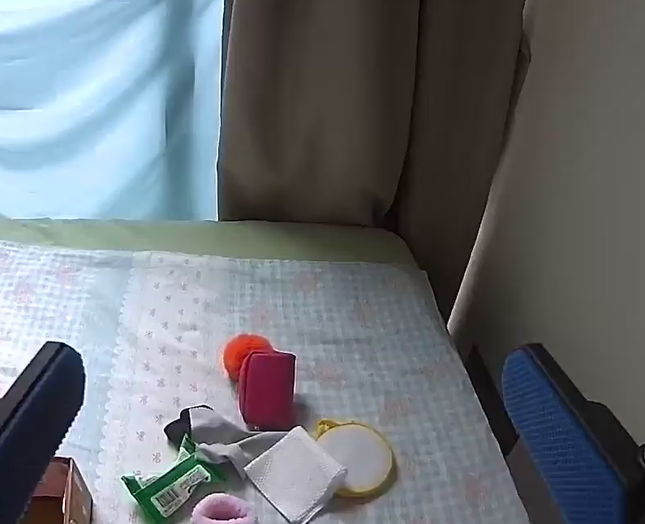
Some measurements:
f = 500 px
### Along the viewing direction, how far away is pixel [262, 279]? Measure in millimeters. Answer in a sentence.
Pixel [262, 279] is at a depth of 866 millimeters.

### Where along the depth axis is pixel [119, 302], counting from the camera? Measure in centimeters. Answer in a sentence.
Relative to the camera, pixel [119, 302] sits at a depth of 77.8 centimeters.

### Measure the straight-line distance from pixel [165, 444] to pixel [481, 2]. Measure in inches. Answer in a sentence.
The distance from pixel [165, 444] to pixel [481, 2] is 33.6 inches.

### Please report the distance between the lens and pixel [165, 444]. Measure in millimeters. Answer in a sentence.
Pixel [165, 444] is at a depth of 594 millimeters.

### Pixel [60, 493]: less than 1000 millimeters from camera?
Yes

